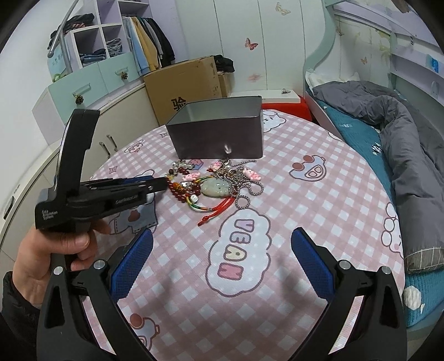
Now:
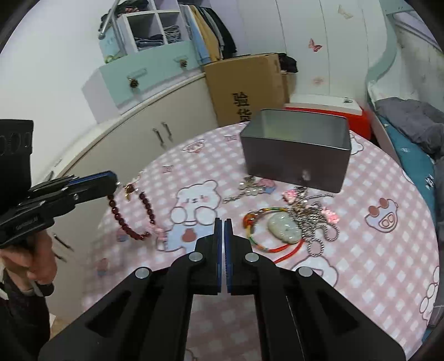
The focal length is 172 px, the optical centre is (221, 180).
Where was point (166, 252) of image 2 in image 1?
[116, 233]
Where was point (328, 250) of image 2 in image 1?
[255, 202]
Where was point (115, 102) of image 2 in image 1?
[63, 120]
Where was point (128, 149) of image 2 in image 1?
hidden
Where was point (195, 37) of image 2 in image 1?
[135, 48]
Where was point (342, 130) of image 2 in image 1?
[256, 105]
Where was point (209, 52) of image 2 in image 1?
[148, 62]
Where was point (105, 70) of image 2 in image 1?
[53, 90]
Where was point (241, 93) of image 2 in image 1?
[180, 98]
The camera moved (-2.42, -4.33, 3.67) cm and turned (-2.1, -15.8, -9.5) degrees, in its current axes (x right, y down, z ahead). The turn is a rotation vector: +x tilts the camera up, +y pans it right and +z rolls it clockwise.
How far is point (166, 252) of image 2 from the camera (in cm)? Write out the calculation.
Same point in image 1: (116, 233)
Lens distortion: too large to triangulate
Depth ≈ 19.2 cm
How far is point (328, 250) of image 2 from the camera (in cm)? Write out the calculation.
Same point in image 1: (255, 202)
Lens distortion: too large to triangulate
Depth ≈ 14.2 cm
